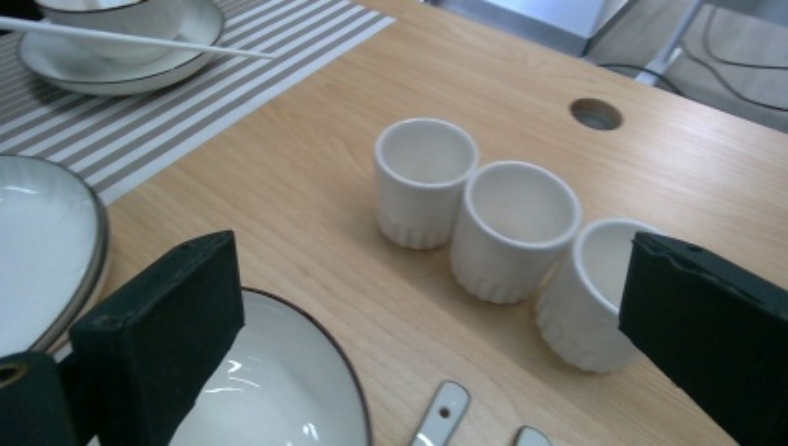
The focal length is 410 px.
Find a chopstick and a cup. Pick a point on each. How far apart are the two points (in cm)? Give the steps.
Chopstick: at (218, 51), depth ≈ 37.1 cm
Cup: at (517, 218), depth ≈ 25.8 cm
Offset in the image plane ≈ 28.7 cm
Depth offset = 37.1 - 25.8 = 11.3 cm
Straight-line distance = √(offset in the image plane² + depth offset²) = √(28.7² + 11.3²) = 30.8 cm
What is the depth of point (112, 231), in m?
0.280
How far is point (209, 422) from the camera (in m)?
0.176
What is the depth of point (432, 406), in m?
0.210
